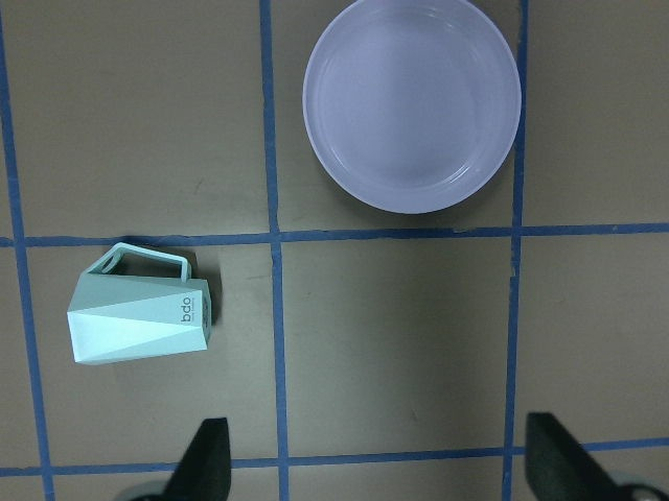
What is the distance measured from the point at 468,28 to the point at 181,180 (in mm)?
301

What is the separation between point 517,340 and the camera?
508 mm

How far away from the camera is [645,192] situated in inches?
19.37

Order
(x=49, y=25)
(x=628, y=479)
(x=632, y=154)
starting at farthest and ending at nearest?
(x=628, y=479), (x=632, y=154), (x=49, y=25)

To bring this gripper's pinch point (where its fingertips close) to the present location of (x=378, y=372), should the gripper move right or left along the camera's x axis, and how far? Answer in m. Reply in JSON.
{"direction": "right", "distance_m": 0.031}

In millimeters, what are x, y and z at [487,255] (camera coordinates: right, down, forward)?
(153, 3, 492)

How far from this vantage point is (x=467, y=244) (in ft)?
1.606

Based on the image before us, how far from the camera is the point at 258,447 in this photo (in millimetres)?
508

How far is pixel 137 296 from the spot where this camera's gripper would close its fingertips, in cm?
31.6

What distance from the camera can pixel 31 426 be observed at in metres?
0.490

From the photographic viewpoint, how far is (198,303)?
42.5 centimetres

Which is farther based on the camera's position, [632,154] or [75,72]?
[632,154]

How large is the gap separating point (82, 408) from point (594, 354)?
1.757 feet

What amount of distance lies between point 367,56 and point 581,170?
9.49 inches

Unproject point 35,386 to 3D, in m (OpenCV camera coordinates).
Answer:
(-0.303, 0.135, 0.484)

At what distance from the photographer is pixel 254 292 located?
484mm

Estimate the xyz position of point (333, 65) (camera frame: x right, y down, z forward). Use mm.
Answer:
(-3, -171, 441)

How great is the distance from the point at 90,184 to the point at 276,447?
0.323 metres

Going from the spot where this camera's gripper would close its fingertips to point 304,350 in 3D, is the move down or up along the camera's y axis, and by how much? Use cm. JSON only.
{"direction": "down", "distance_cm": 4.3}

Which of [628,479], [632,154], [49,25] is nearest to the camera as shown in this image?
[49,25]

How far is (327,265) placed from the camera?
484 mm

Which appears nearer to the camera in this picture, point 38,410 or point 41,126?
point 41,126

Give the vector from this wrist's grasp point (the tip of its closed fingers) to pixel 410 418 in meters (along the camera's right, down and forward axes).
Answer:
(0.065, 0.118, 0.354)

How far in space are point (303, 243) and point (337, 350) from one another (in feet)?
0.380

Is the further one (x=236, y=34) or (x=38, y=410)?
(x=38, y=410)

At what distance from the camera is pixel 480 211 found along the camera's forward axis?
48.5 centimetres

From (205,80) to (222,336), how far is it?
0.248m
